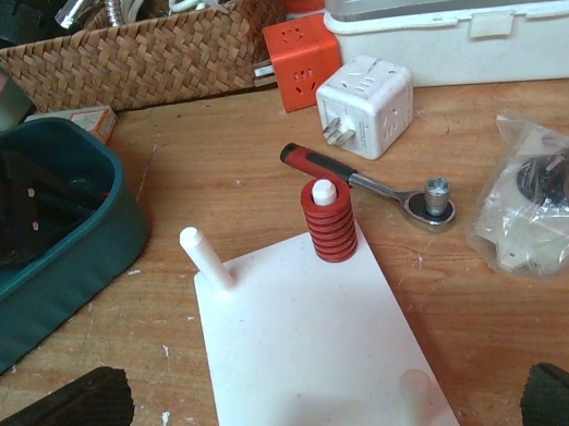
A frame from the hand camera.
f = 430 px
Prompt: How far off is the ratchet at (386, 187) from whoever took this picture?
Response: Approximately 317 mm.

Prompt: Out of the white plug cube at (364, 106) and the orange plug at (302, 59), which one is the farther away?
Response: The orange plug, it's more distant.

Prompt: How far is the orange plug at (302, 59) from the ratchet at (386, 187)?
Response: Around 142 mm.

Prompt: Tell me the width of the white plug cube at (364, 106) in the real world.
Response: It measures about 82 mm.

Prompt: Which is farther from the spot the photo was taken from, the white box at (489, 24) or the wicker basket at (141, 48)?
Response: The wicker basket, by depth.

